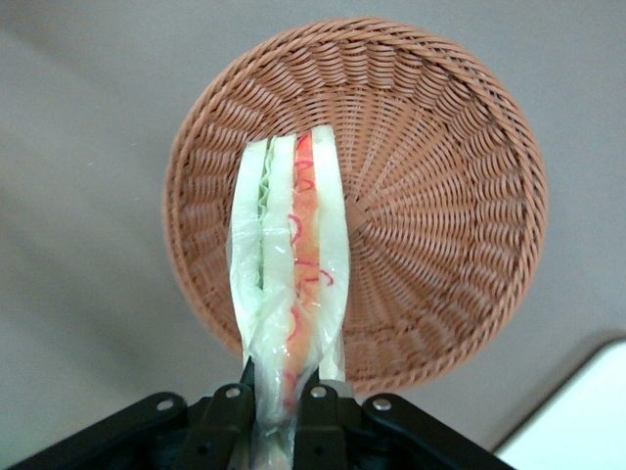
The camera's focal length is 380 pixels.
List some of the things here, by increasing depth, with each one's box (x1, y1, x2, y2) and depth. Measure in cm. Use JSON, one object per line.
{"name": "brown wicker basket", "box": [165, 18, 547, 394], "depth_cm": 31.7}
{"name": "white rectangular object", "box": [497, 341, 626, 470], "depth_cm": 37.1}

